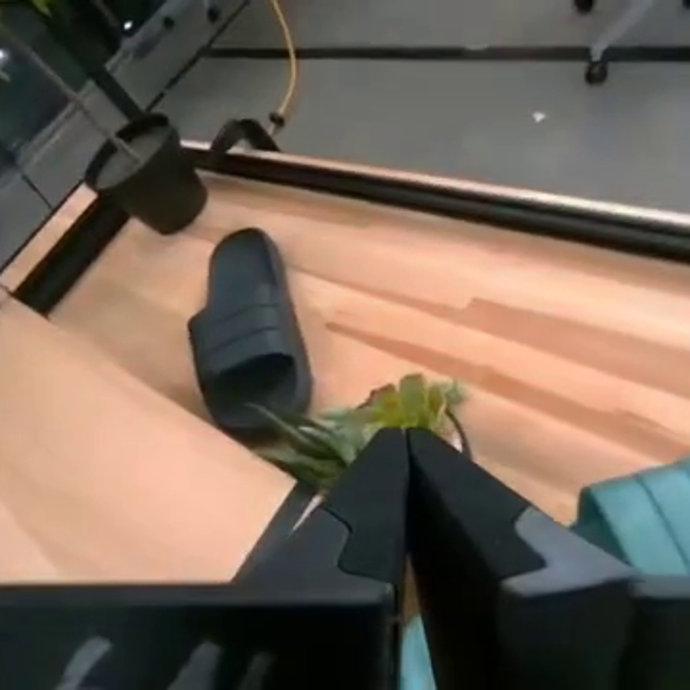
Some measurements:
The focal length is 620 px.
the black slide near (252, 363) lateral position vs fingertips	9.2 cm left.
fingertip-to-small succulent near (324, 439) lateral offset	2.7 cm left.
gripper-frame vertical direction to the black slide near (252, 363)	Down.
